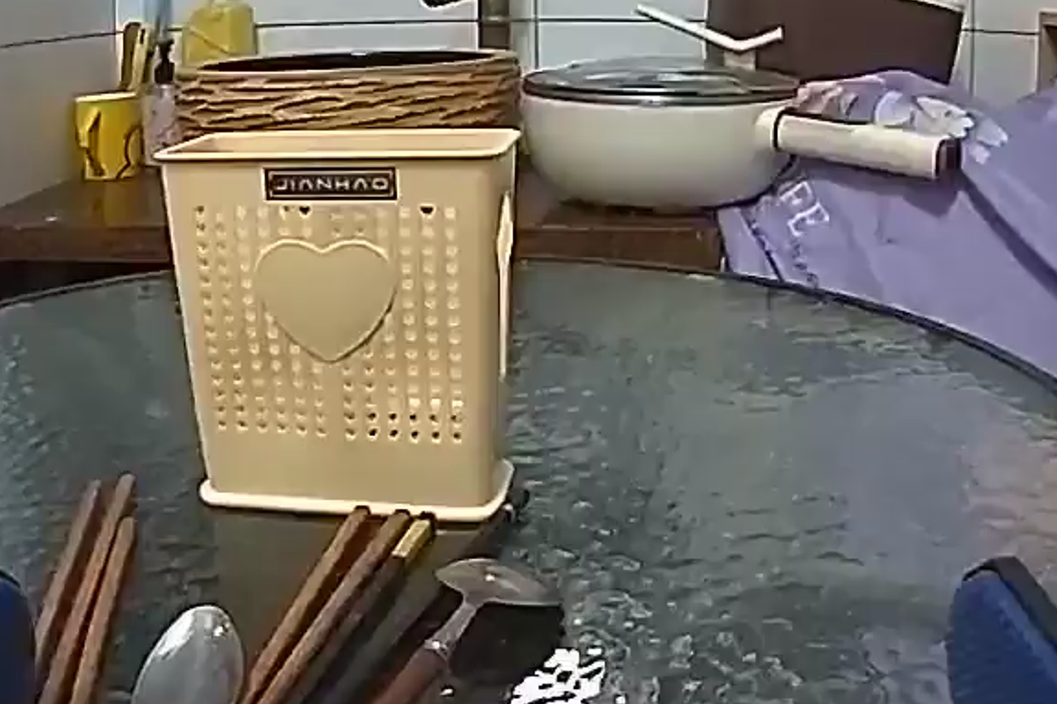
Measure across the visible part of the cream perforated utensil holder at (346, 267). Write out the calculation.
Actual size ≈ 13.5 cm
Edges: (184, 325), (508, 325)
Size in the image = 508 - 184 = 324 px
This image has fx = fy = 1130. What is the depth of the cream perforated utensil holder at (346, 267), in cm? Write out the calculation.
Depth = focal length × actual size / size in the image = 1130 × 13.5 / 324 = 47.1 cm
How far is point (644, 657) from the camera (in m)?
0.361
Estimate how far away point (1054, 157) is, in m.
0.978
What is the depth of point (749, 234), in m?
1.039
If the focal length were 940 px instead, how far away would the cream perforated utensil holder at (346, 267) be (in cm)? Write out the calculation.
Depth = focal length × actual size / size in the image = 940 × 13.5 / 324 = 39.2 cm
